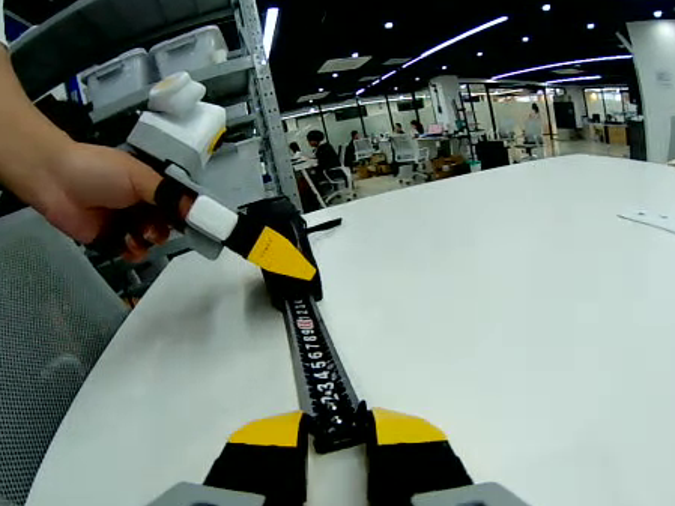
what depth is point column 520, row 78 at
Tell me briefly.
Answer: Approximately 497.4 cm.
Quick one: depth of point column 414, row 293? Tell me briefly.
Answer: 23.1 cm.
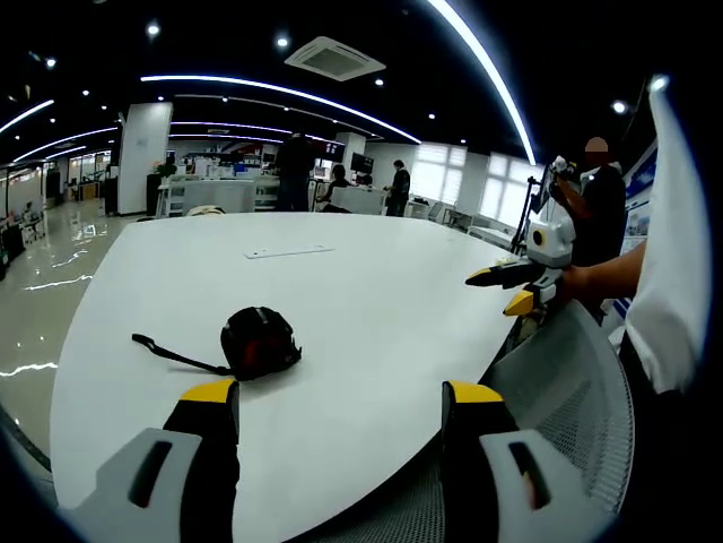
what depth is point column 292, row 387 at
Tell me briefly.
Answer: Approximately 26.4 cm.
Quick one: depth of point column 376, row 209? Tell me briefly.
Answer: 256.2 cm.
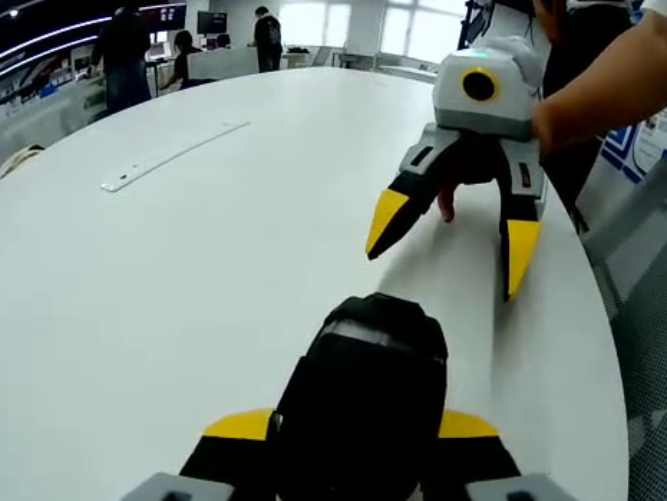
what depth is point column 342, row 76 at
Tell me briefly.
Answer: Approximately 127.0 cm.
Quick one: depth of point column 505, row 111? Tell me briefly.
Answer: 17.2 cm.
